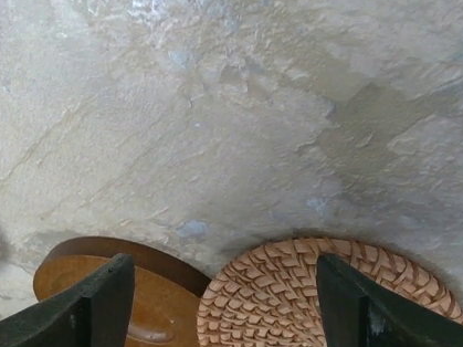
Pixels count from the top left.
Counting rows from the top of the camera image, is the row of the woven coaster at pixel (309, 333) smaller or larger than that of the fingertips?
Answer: larger
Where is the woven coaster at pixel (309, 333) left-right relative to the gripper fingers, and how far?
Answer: right by 3 centimetres
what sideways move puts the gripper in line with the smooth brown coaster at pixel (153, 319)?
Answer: left by 4 centimetres
